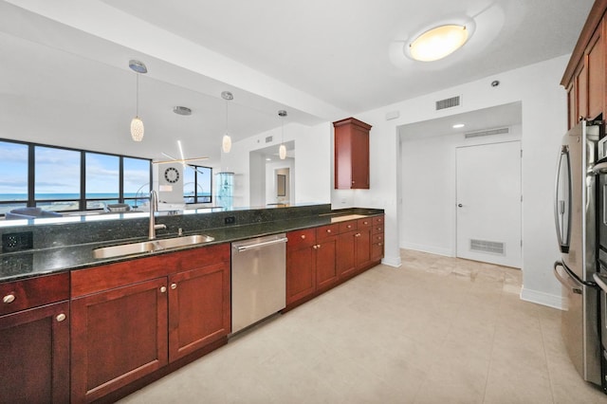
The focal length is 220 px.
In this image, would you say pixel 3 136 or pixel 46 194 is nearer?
pixel 3 136

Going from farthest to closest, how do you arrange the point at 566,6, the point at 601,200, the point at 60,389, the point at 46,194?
the point at 46,194
the point at 566,6
the point at 601,200
the point at 60,389

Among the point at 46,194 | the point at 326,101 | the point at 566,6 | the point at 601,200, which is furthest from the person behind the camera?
the point at 46,194

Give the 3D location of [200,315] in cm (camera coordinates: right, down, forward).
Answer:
(-79, 87, 171)

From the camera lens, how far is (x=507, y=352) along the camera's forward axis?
179 centimetres

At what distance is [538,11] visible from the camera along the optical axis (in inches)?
74.6

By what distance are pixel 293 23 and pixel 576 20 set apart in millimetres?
2536

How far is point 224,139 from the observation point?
10.5 ft

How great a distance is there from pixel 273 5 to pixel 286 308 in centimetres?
285

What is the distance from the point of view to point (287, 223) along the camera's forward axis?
2.95 meters

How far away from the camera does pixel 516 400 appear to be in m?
1.38

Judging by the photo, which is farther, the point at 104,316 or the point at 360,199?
the point at 360,199

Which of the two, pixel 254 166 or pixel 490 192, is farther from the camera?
pixel 254 166

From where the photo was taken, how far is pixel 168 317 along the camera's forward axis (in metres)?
1.54

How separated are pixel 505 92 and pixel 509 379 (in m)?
3.15

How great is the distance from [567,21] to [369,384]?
350 centimetres

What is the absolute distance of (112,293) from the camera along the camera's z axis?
1.32 m

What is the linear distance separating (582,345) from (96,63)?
16.7 feet

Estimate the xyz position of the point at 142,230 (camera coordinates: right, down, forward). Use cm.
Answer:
(-144, 26, 199)

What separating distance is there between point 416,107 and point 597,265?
2.91 meters

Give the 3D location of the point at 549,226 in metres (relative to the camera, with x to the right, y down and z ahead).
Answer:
(2.86, 0.28, 2.58)

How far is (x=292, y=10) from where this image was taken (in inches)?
74.0

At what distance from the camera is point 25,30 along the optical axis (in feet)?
5.52
